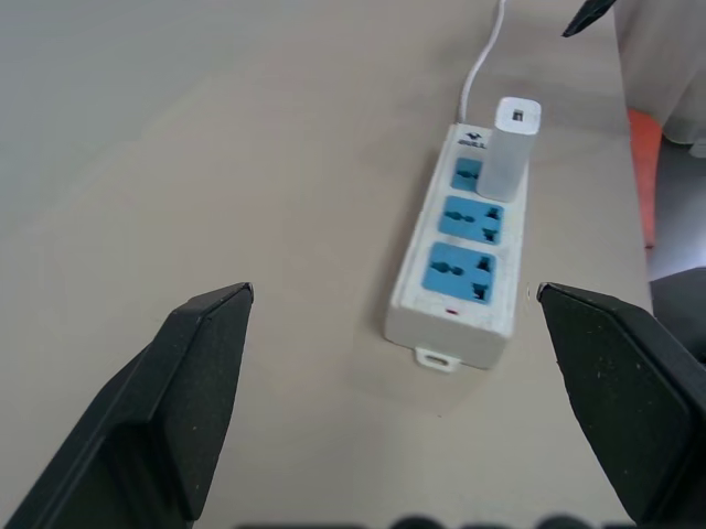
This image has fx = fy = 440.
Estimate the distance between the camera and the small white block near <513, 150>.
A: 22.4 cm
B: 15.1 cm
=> A
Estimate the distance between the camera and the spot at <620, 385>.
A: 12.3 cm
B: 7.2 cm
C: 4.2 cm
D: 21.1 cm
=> B
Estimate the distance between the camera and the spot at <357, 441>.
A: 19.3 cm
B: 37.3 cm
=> A
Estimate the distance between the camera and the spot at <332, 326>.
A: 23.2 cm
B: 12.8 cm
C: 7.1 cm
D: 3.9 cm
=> A
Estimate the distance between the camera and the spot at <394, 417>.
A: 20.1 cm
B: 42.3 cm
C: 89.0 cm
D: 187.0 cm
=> A
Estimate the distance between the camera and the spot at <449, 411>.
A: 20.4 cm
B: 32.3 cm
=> A
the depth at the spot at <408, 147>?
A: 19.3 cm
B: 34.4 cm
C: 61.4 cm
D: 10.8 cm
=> B
